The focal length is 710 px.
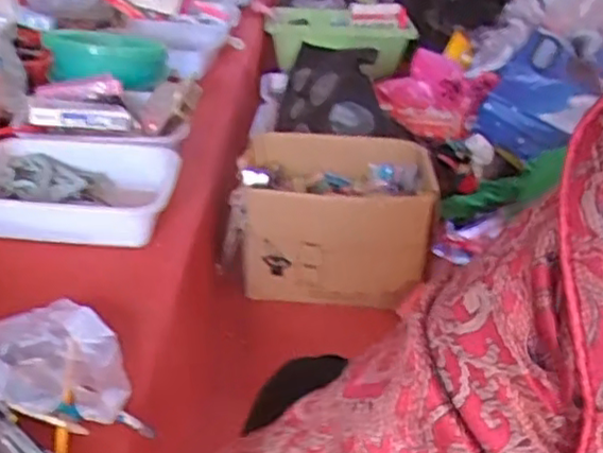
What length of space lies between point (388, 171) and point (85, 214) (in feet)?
1.891

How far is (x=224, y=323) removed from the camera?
3.641 ft

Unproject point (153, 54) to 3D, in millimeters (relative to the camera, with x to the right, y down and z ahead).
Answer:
(-282, -327, 1339)

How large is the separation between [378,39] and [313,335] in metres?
1.299

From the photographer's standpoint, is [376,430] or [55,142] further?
[55,142]

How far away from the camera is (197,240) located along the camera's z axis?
1.073 m

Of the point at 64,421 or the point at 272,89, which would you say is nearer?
the point at 64,421

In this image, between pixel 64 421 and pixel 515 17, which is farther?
pixel 515 17

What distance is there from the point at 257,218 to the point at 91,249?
0.261 m

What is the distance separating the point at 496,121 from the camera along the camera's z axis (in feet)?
5.075

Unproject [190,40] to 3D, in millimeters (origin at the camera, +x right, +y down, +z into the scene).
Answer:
(-267, -445, 1694)

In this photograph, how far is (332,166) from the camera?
129.4 centimetres

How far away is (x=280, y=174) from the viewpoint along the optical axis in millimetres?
1299

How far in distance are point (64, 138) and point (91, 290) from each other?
0.285 m

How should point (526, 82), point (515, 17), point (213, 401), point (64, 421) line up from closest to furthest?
point (64, 421) < point (213, 401) < point (526, 82) < point (515, 17)

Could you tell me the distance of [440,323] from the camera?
0.766 ft

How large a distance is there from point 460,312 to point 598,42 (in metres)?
1.922

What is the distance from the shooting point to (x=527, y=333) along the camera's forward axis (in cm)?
21.2

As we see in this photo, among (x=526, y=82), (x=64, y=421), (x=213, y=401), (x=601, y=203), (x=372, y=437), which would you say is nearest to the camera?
(x=601, y=203)

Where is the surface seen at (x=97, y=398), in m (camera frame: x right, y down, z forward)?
(-0.208, 0.175, 0.710)

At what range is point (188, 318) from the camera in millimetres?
1068

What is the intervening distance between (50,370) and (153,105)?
0.599 m

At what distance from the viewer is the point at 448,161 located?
1522mm
